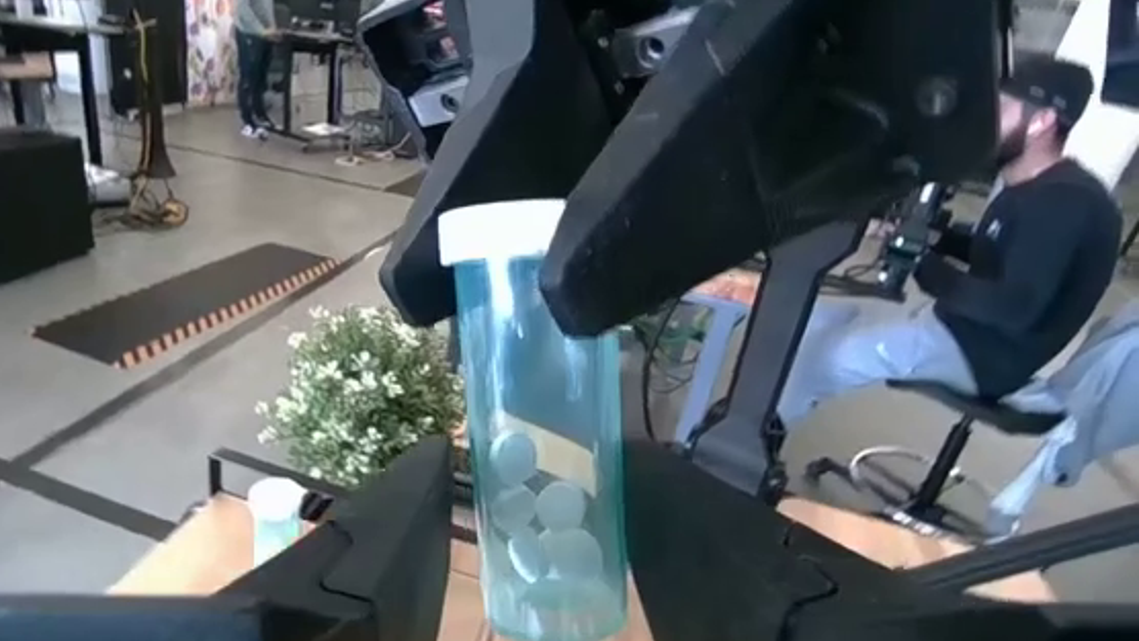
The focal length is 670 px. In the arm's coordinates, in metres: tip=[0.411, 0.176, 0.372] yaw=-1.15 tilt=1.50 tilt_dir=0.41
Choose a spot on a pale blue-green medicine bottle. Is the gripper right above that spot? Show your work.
Pale blue-green medicine bottle: pixel (543, 472)
Spot straight below the gripper: (549, 469)
Error right in the picture ≈ -0.001 m
Error up in the picture ≈ -0.008 m
Picture right, in the arm's axes = (cos(yaw), sin(yaw)) = (cos(-1.15), sin(-1.15)) = (0.408, -0.913)
Picture up, in the arm's axes = (-sin(yaw), cos(yaw)) = (0.913, 0.408)
Move = error right * picture right + error up * picture up = -0.001 * (0.408, -0.913) + (-0.008) * (0.913, 0.408) = (-0.008, -0.002) m
New position = tip + move = (0.411, 0.176) + (-0.008, -0.002) = (0.403, 0.174) m
Length of the move = sqrt((-0.008)^2 + (-0.002)^2) = 0.008 m
Lined up (within 0.02 m)? 0.008 < 0.02, so yes
